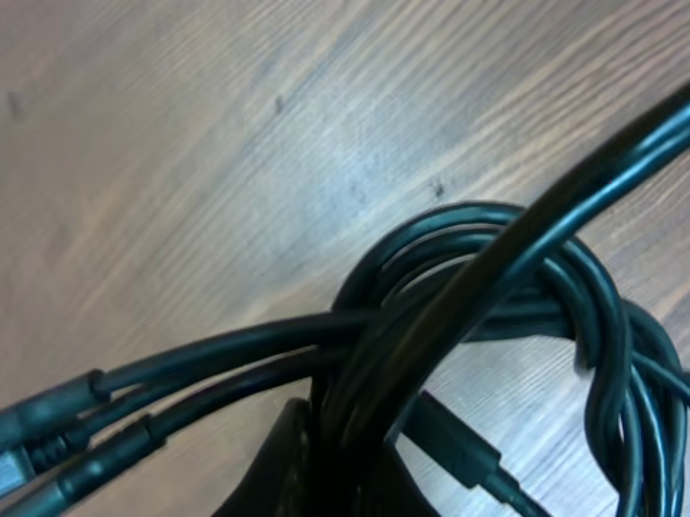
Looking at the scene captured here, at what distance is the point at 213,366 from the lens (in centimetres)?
9.3

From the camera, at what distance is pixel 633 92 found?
0.976ft

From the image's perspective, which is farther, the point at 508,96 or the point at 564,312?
the point at 508,96

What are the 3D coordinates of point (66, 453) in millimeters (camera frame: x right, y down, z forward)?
(-55, 38, 90)

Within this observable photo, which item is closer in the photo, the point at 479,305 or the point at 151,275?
the point at 479,305

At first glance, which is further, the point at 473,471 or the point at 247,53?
the point at 247,53

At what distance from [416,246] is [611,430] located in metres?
0.07

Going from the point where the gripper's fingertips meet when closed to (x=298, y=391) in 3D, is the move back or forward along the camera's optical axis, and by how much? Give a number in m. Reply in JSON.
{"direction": "forward", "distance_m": 0.208}

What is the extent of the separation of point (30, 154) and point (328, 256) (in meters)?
0.21

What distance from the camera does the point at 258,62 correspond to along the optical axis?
1.008ft

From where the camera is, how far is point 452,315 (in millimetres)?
69

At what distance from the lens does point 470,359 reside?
299 millimetres

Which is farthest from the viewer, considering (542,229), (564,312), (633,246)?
(633,246)

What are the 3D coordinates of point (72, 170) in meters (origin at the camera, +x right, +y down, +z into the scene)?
(-0.184, -0.060, 0.311)

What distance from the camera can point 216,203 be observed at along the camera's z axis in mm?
307

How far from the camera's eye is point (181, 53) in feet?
1.01

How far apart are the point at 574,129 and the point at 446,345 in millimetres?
279

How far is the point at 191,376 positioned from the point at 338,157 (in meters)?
0.23

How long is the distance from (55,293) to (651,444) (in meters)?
0.33

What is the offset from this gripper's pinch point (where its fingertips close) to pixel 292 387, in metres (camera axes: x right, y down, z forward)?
(-0.032, 0.050, 0.208)

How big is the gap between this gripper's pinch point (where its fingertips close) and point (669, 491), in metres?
0.08

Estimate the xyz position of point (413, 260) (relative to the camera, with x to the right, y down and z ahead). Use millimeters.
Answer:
(14, 0, 99)

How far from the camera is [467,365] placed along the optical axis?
11.76 inches

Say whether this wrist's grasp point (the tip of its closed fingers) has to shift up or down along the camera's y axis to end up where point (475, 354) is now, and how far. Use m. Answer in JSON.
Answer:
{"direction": "down", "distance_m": 0.027}

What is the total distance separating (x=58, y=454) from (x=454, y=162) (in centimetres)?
26.6

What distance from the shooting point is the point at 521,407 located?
0.30 m

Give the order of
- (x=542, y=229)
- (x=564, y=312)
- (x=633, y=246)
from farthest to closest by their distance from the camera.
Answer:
(x=633, y=246)
(x=564, y=312)
(x=542, y=229)
